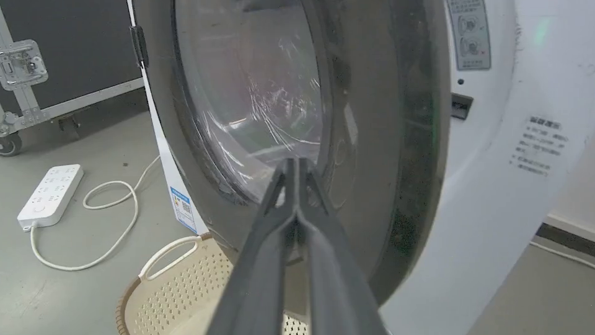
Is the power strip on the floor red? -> No, the power strip is white.
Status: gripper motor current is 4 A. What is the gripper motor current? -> The gripper motor current is 4 A.
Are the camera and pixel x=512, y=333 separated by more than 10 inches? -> Yes.
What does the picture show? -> A gripper is in front of the open round door of a white front-loading machine, with a beige basket and a white power strip on the grey floor.
